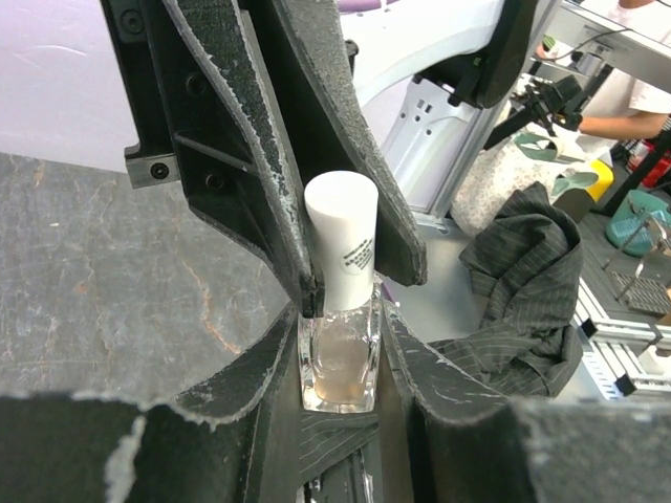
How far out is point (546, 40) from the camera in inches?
34.59

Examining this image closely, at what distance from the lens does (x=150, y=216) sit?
0.69 metres

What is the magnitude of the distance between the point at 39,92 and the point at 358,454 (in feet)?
2.25

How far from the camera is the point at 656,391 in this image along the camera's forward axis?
2.256 feet

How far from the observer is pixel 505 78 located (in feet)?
1.42

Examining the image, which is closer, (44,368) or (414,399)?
(414,399)

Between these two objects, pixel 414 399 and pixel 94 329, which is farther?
pixel 94 329

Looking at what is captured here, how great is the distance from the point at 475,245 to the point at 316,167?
2.336 ft

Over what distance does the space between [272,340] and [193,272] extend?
0.55 m

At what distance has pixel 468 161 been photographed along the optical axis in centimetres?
84.2

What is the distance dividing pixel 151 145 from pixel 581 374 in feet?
2.42

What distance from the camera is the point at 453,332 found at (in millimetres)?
682

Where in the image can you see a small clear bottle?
(340, 357)

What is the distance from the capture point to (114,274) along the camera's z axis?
0.59 m

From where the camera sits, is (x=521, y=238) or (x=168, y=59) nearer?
(x=168, y=59)

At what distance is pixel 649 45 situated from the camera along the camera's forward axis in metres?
0.81

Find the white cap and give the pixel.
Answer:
[342,236]

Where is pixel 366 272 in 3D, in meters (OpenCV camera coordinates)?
(0.007, 0.005, 0.106)

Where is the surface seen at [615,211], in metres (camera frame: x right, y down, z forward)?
(1.907, -0.275, 3.012)
